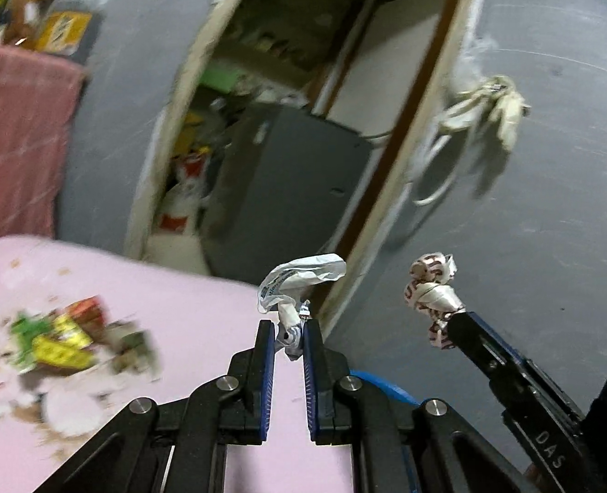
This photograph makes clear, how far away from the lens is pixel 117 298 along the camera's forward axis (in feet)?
0.867

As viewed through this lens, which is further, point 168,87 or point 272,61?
point 272,61

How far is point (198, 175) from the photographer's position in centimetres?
148.7

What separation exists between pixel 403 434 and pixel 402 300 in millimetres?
924

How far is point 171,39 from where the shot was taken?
455mm

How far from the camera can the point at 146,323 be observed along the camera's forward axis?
0.841 ft

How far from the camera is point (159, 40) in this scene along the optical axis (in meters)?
0.444

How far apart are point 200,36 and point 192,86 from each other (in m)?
0.131

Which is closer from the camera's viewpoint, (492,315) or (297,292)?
(297,292)

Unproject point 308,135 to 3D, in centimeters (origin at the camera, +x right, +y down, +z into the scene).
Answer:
(2.4, -44.4, 107.3)

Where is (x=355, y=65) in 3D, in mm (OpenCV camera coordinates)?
(365, -1202, 1582)

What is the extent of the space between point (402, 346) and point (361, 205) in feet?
1.691

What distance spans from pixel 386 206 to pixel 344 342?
57.1cm

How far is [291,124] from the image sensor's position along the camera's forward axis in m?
1.018

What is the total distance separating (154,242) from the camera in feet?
4.478

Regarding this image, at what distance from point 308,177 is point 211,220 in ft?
1.903

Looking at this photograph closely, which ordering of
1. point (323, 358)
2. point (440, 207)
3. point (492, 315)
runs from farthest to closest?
point (440, 207)
point (492, 315)
point (323, 358)

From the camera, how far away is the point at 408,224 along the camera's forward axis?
0.958m

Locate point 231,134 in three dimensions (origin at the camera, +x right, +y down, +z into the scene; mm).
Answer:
(-380, -609, 1415)

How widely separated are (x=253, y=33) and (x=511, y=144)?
1719 millimetres

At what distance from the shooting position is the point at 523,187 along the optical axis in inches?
24.10

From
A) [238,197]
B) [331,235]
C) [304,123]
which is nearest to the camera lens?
[304,123]

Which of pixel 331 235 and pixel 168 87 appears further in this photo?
pixel 331 235
